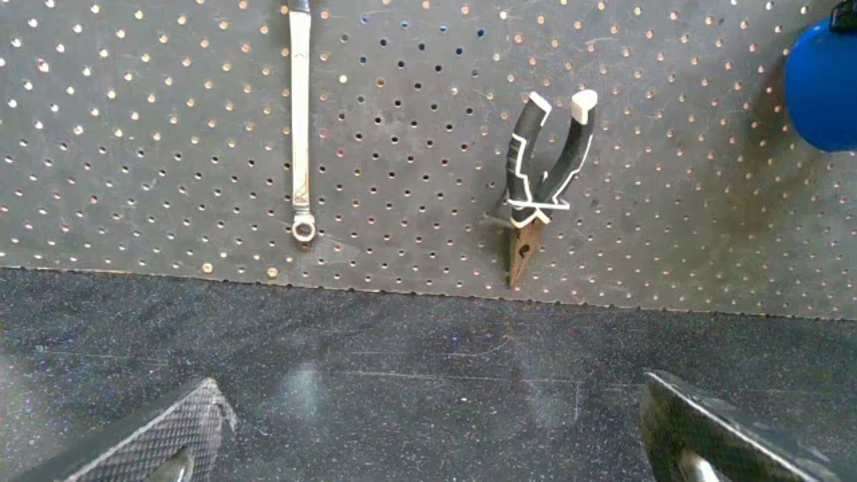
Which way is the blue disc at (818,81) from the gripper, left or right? For the blue disc at (818,81), it's right.
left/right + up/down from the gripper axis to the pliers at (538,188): It's 0.07 metres to the right and 0.03 metres down.
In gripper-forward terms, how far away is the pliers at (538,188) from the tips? Looks like 0.24 metres.
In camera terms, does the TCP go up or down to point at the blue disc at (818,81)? Go up.
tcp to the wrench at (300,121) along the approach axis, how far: 0.23 metres along the approach axis.
